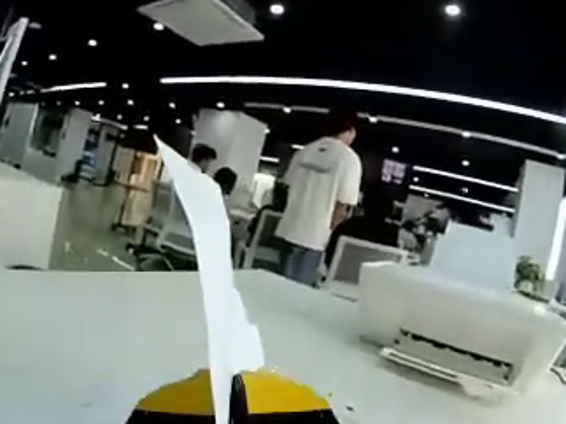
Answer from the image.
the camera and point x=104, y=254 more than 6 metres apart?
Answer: No
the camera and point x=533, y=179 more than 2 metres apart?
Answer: Yes
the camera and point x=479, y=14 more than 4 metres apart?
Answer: No
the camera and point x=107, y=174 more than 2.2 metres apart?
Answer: Yes
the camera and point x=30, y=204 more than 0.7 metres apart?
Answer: Yes
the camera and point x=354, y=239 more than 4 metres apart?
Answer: No
